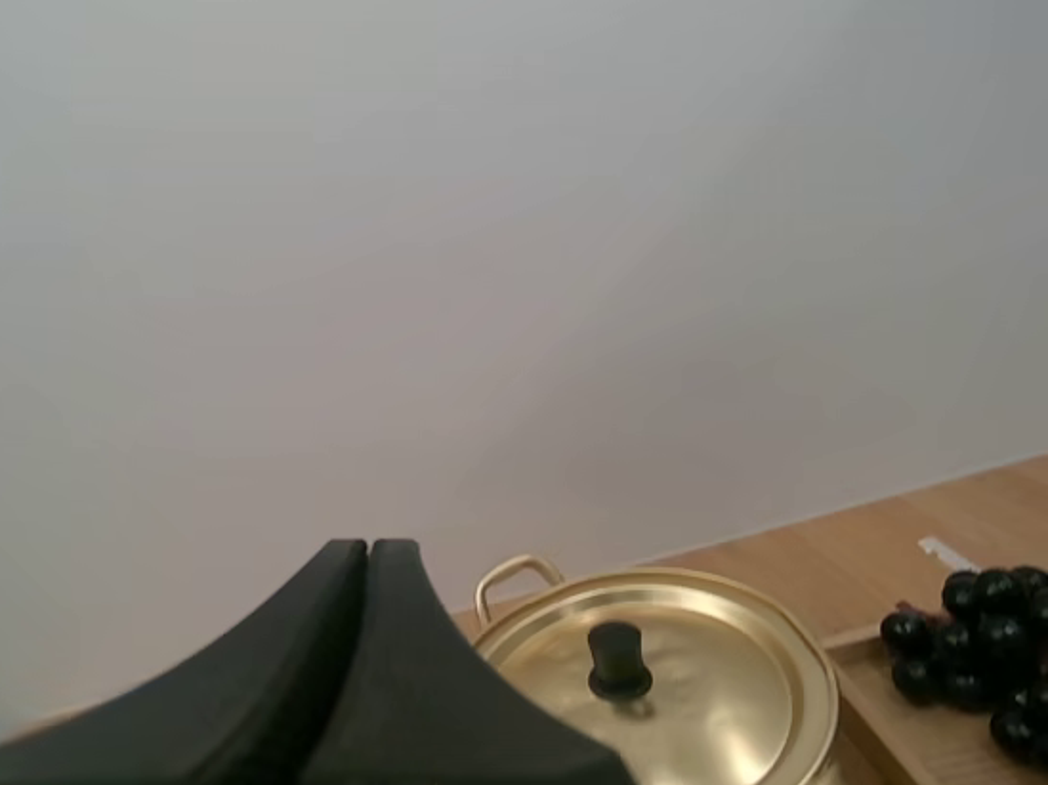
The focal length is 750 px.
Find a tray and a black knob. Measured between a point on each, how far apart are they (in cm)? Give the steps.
Tray: at (947, 776), depth ≈ 32.9 cm
Black knob: at (621, 677), depth ≈ 32.2 cm
Offset in the image plane ≈ 15.5 cm
Depth offset = 32.9 - 32.2 = 0.7 cm
Distance = √(offset in the image plane² + depth offset²) = √(15.5² + 0.7²) = 15.5 cm
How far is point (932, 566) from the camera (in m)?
0.47
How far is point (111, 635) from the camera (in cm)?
52.8
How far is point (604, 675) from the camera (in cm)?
32.4
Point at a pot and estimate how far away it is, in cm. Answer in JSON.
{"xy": [686, 671], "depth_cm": 34.1}
